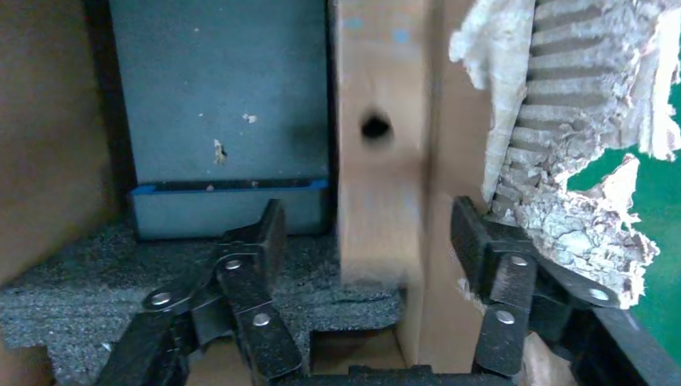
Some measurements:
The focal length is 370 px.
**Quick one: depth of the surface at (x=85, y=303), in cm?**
Approx. 22.0 centimetres.

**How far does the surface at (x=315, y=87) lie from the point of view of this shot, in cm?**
Approx. 28.2 centimetres.

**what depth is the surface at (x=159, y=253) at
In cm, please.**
Approx. 26.6 centimetres.

